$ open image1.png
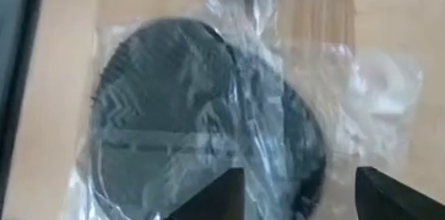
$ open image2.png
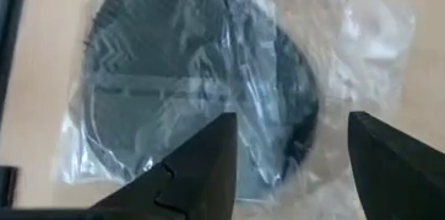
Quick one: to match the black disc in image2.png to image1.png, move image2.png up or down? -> down
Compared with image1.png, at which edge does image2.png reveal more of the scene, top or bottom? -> bottom
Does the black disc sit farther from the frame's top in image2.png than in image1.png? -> no
